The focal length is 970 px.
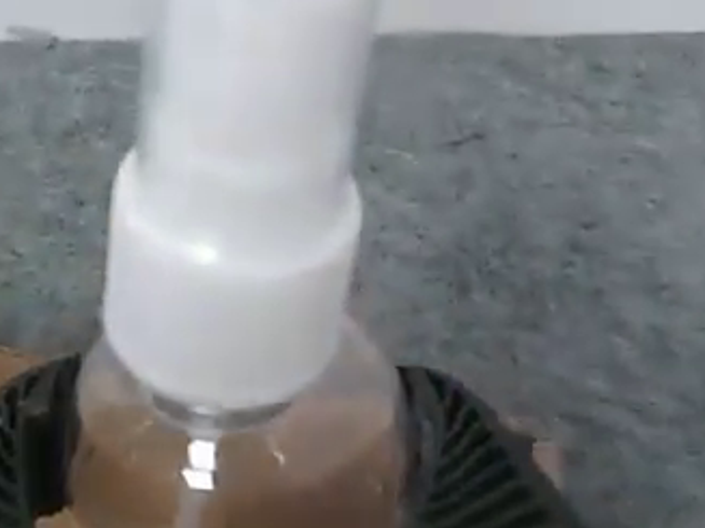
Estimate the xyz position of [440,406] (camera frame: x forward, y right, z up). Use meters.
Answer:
(0.120, 0.011, -0.017)

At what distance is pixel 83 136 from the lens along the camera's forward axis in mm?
351

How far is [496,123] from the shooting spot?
1.231ft

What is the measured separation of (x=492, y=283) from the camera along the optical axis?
0.33 meters

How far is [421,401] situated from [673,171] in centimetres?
27.3

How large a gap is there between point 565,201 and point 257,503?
10.14 inches

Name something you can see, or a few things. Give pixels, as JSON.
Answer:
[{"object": "clear bottle", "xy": [216, 498]}]

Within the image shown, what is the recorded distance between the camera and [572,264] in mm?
334

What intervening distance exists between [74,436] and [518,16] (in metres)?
0.32

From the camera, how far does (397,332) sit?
31.0 centimetres

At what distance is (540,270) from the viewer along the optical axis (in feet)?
1.09

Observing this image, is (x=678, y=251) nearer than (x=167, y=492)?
No

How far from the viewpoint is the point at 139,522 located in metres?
0.12

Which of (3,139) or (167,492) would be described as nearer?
(167,492)

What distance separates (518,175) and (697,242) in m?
0.06

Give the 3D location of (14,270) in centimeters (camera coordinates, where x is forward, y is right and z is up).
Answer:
(31.1, -11.1, -0.2)

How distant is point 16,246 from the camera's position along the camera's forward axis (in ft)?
1.04
